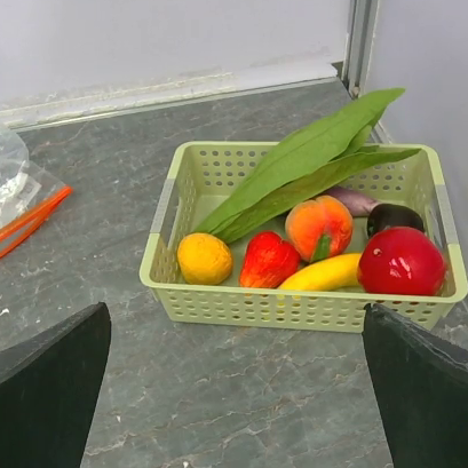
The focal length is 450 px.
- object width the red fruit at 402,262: 7cm
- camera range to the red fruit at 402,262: 39cm
